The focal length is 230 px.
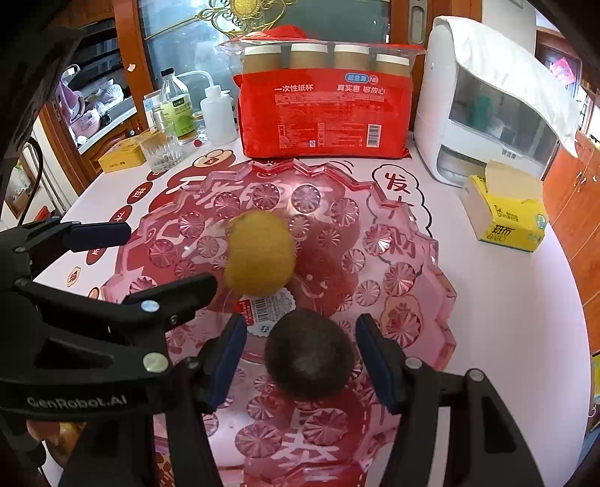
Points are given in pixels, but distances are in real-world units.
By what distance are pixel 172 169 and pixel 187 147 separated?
0.300 ft

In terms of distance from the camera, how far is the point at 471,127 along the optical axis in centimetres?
21.9

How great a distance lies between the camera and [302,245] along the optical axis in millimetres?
238

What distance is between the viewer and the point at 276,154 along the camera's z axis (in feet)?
1.141

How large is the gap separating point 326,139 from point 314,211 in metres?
0.172

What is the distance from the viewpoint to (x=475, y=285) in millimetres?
209

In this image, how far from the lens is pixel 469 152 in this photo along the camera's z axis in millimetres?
242

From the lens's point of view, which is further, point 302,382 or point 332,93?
point 332,93

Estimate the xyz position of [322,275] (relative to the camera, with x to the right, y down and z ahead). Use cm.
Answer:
(2.1, 1.7, 22.2)

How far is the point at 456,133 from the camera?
0.234 meters

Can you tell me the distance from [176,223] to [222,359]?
0.177 meters

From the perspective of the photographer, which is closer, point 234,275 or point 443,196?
point 234,275

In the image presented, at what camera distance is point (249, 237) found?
0.165 meters

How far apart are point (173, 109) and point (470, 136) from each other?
563 mm

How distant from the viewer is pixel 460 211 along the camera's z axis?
28.1 centimetres

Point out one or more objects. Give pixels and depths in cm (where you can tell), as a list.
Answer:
- pink glass bowl [431,270]
- red cup package [326,112]: 29.3 cm
- dark avocado [309,354]

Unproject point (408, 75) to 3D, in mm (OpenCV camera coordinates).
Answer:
(168, -285, 242)

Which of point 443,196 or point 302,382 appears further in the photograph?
point 443,196
